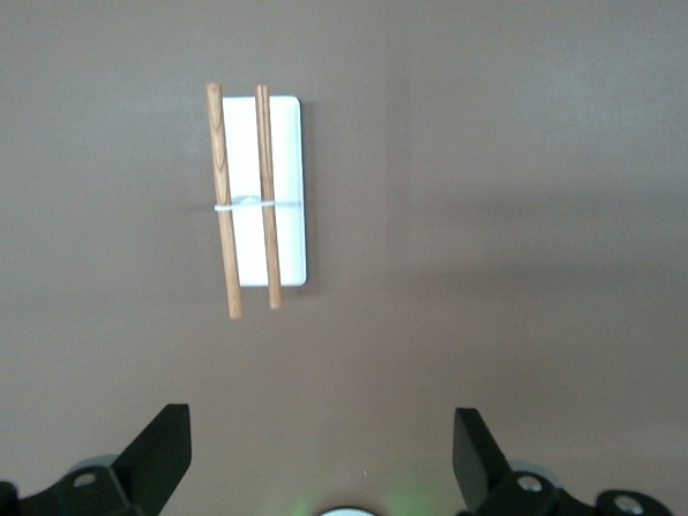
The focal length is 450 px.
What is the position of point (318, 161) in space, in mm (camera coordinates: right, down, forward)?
(-33, -123, 569)

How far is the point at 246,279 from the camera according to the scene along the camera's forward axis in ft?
1.976

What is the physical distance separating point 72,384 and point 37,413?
7.6cm

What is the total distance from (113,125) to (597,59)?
601mm

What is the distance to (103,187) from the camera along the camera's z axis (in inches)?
23.09

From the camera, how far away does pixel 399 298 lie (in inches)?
23.91

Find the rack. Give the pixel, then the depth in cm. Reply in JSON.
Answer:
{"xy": [284, 189], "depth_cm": 57.5}

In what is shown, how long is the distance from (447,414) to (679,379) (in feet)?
1.087

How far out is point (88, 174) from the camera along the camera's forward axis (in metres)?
0.583

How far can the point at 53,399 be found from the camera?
658 mm

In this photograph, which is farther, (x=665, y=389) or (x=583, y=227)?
(x=665, y=389)

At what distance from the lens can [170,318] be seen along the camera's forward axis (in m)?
0.624

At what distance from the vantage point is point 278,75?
548mm

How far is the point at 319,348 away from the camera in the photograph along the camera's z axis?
0.628 meters

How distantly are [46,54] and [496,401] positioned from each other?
29.34 inches

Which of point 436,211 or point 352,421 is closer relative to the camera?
point 436,211

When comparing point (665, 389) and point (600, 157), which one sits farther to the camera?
point (665, 389)

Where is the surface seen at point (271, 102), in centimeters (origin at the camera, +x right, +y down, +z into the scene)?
(-8.8, -19.0, 54.9)
